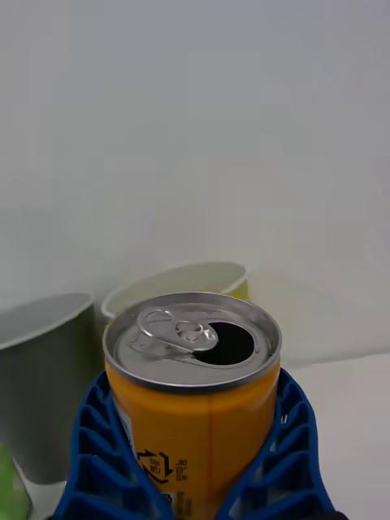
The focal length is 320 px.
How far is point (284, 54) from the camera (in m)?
0.440
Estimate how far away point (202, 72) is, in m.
0.457
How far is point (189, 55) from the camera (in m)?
0.452
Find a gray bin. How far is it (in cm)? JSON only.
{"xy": [41, 382], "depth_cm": 40.3}
